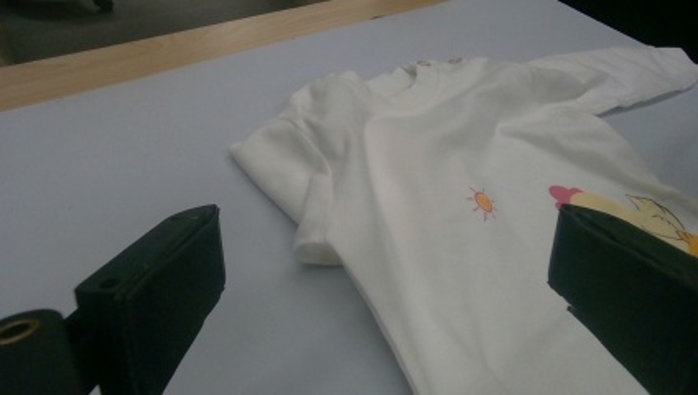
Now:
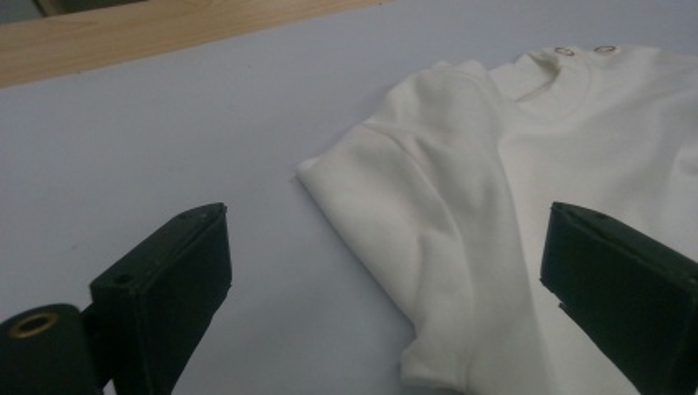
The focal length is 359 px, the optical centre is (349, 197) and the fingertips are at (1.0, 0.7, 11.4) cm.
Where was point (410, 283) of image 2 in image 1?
[299, 203]
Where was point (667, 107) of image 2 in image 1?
[492, 95]
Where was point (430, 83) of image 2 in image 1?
[318, 86]
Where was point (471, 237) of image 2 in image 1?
[336, 171]
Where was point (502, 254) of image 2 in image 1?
[351, 174]
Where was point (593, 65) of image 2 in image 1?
[441, 70]
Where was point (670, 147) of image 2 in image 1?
[492, 120]
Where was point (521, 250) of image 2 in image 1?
[368, 173]
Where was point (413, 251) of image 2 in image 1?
[303, 186]
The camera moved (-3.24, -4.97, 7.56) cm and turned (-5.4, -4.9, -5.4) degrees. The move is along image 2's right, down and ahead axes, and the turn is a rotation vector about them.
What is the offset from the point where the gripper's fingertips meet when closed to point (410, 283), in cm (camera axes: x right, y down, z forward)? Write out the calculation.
Same point in image 1: (299, 203)
Lens distortion: small
Without the rotation = (299, 203) rotated by (5.4, 4.9, 5.4) degrees = (331, 166)
Shift in y = 166 - 283 = -117 px
Pixels from centre = 166 - 197 = -31 px
Depth = (focal length · move down - pixels from centre · move ahead) / shift = (359 · (-4.97) - (-31) · 7.56) / (-117) = (-1784.23 - (-234.36)) / (-117) = -1549.87 / (-117) = 13.2 cm
Right of the camera = (x - centre x) · depth / focal length = (410 - 349) · 13.2 / 359 = 2.2 cm
Down from the camera = (y - centre y) · depth / focal length = (283 - 197) · 13.2 / 359 = 3.2 cm
Offset = (right, down, depth) - fingertips = (2.2, 3.2, 13.2) - (1.0, 0.7, 11.4) = (1.2, 2.5, 1.8) cm
Between the fingers? no
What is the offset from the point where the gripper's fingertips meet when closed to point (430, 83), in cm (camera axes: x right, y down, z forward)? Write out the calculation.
Same point in image 1: (318, 86)
Lens distortion: small
Without the rotation = (318, 86) rotated by (5.4, 4.9, 5.4) degrees = (361, 47)
Shift in x = 361 - 430 = -69 px
Pixels from centre = 361 - 349 = 12 px
Depth = (focal length · move right - pixels from centre · move ahead) / shift = (359 · (-3.24) - 12 · 7.56) / (-69) = (-1163.16 - 90.72) / (-69) = -1253.88 / (-69) = 18.2 cm
Right of the camera = (x - centre x) · depth / focal length = (430 - 349) · 18.2 / 359 = 4.1 cm
Down from the camera = (y - centre y) · depth / focal length = (83 - 197) · 18.2 / 359 = -5.8 cm
Offset = (right, down, depth) - fingertips = (4.1, -5.8, 18.2) - (1.0, 0.7, 11.4) = (3.1, -6.5, 6.8) cm
Between the fingers? no
